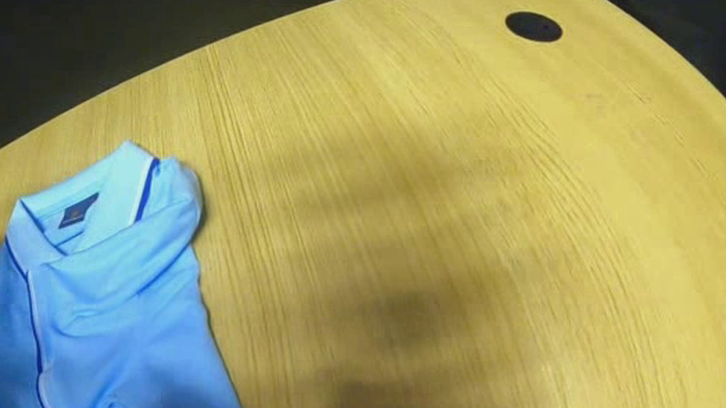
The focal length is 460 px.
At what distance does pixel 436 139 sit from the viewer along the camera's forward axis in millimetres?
313

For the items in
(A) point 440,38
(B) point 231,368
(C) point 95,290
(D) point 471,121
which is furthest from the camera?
(A) point 440,38

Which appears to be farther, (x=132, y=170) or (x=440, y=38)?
(x=440, y=38)

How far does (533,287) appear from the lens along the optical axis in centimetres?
23.9

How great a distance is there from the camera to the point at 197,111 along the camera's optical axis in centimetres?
37.7

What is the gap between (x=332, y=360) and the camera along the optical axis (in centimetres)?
22.8

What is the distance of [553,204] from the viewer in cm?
26.9

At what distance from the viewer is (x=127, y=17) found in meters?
0.366

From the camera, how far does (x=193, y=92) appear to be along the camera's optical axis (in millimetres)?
398

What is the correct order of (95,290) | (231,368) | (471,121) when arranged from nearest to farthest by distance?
1. (231,368)
2. (95,290)
3. (471,121)

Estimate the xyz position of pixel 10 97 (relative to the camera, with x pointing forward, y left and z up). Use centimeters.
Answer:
(36.8, 37.4, 15.2)

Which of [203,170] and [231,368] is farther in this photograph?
[203,170]

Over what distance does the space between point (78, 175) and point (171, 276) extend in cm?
17.7

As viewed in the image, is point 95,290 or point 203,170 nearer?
point 95,290

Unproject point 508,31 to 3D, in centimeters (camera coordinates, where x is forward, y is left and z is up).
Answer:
(38.1, -15.4, 18.1)

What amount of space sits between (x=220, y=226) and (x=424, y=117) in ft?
0.576

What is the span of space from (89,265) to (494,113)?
32.4 centimetres

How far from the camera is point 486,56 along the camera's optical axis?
1.191ft

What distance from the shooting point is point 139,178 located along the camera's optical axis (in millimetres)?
321

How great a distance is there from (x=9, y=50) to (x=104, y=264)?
0.955ft

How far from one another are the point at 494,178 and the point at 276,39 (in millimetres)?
275

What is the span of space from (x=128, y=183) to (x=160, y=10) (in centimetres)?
21.7

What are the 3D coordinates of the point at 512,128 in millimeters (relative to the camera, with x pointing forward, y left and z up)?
(310, -114, 62)
